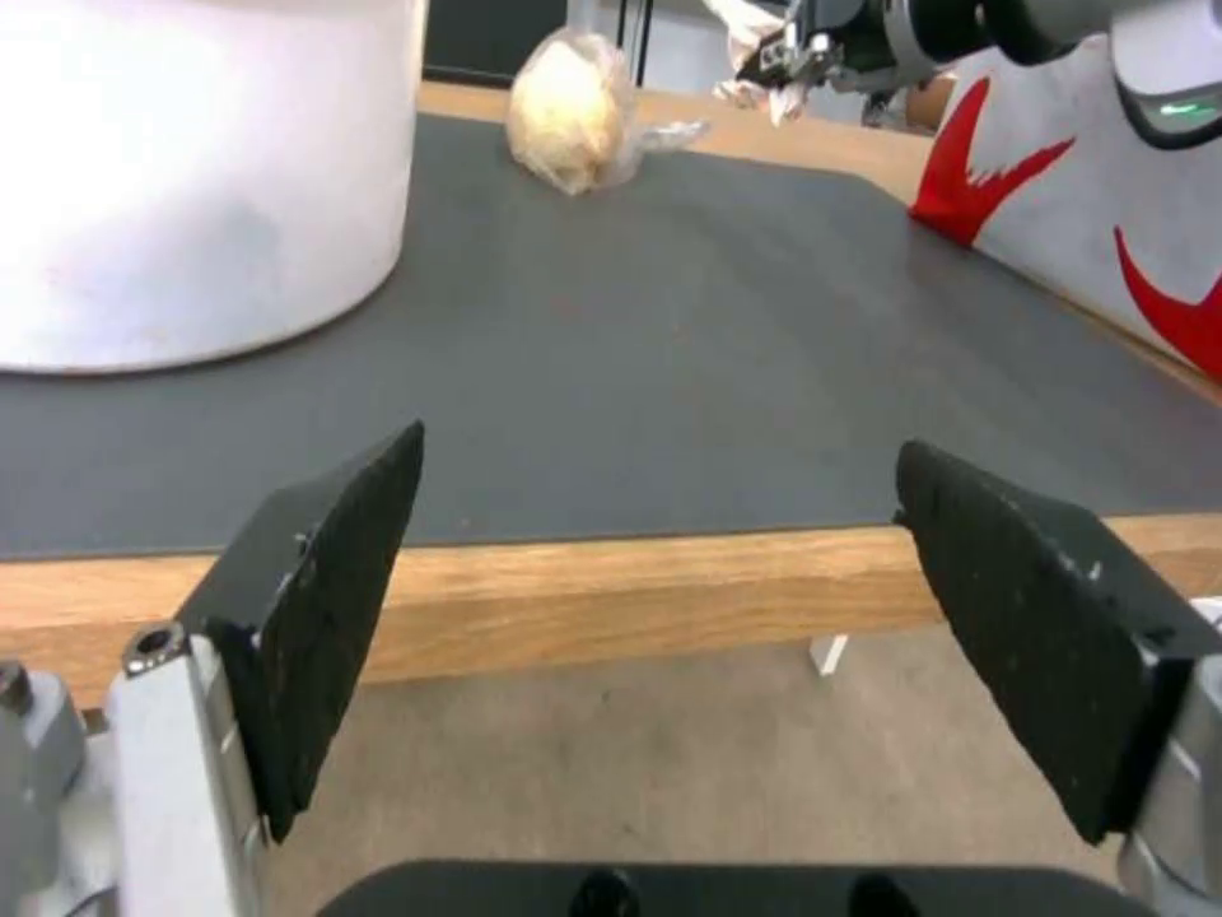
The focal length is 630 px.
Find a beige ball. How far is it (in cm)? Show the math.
Location: (570, 97)
Endpoints: (534, 170), (611, 46)
Size in the image = sqrt((611 - 534)^2 + (170 - 46)^2) = 146 px
True size: about 8.9 cm
Distance from the camera = focal length * true size / size in the image = 630 * 8.9 / 146 = 38.4 cm
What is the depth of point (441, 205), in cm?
34.1
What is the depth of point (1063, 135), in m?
0.38
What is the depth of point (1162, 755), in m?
0.08
